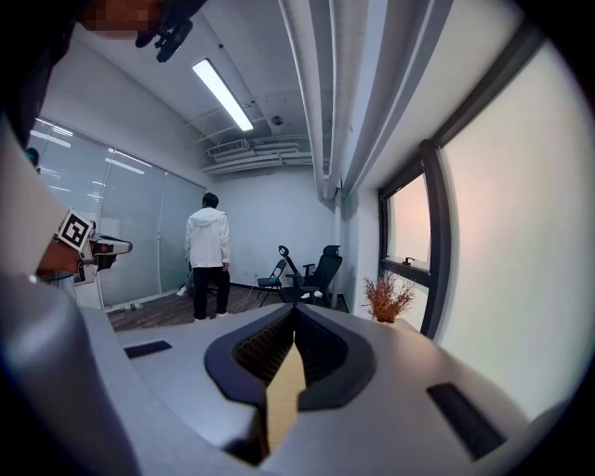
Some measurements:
Of the spot at pixel column 250, row 286 and the spot at pixel column 298, row 274, the camera is farther from the spot at pixel column 250, row 286.
As the crow flies, the spot at pixel column 333, row 233 to the spot at pixel column 410, row 168 is 1.9 metres.
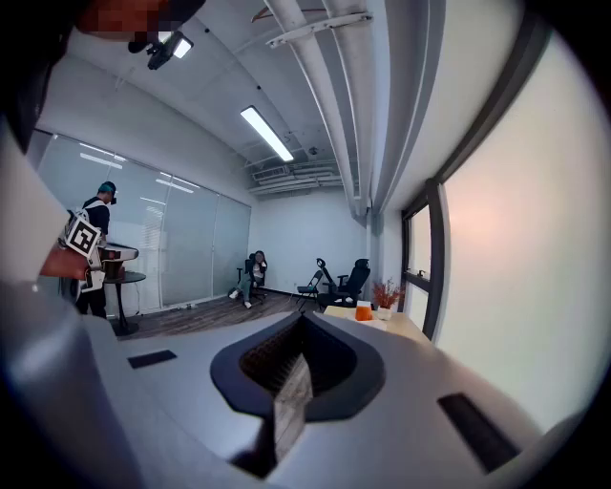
Of the spot at pixel column 239, row 195 and the spot at pixel column 273, row 118, the camera is farther from the spot at pixel column 239, row 195.
As the crow flies, the spot at pixel column 377, row 224 to the spot at pixel column 178, row 272 is 4.0 metres.
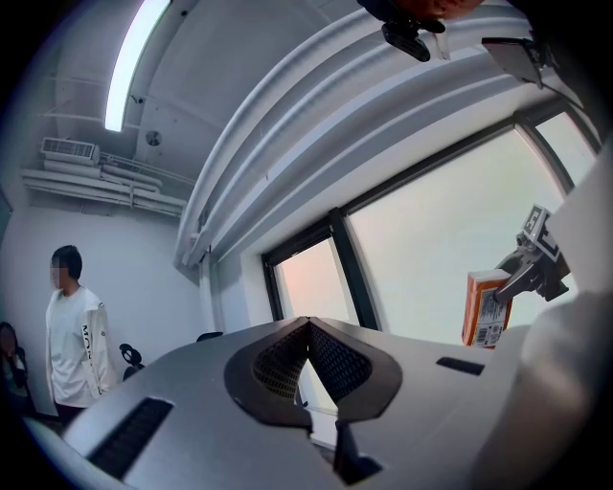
Of the spot at pixel column 384, row 151 and the spot at pixel column 426, row 186, the camera is farther from the spot at pixel column 426, row 186.
As the crow flies, the spot at pixel column 384, row 151 to the spot at pixel column 362, row 228 is 0.5 metres.
